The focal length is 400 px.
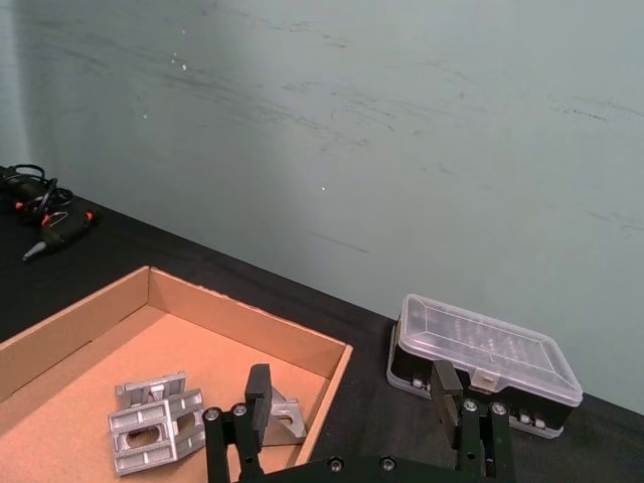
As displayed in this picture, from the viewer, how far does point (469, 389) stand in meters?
0.33

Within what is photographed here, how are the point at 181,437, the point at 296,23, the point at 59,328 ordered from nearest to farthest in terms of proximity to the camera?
the point at 181,437 < the point at 59,328 < the point at 296,23

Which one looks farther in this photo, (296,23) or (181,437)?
(296,23)

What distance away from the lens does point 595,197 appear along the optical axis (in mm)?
573

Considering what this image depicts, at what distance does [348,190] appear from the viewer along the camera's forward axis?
2.296ft

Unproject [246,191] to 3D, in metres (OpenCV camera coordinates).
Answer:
(-0.146, -0.098, 0.770)

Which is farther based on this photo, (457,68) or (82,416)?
(457,68)

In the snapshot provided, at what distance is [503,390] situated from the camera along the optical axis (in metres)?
0.33

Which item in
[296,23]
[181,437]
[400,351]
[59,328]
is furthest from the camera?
[296,23]

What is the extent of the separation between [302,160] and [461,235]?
0.30 meters

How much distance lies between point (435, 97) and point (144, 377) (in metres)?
0.54

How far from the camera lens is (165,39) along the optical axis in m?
0.73

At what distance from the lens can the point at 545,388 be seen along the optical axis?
0.32 metres

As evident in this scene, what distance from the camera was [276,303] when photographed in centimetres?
42.5

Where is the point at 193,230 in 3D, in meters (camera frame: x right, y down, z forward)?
(-0.273, -0.025, 0.848)

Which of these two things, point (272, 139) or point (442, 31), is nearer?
point (442, 31)

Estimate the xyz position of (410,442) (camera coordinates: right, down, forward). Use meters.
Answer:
(0.068, 0.153, 0.301)

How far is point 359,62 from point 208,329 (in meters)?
0.48

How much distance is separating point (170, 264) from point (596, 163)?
1.933 ft

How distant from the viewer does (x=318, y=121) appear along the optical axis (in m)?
0.68

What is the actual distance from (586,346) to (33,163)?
4.004 feet

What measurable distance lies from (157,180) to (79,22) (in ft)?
1.11

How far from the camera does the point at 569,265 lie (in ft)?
2.02
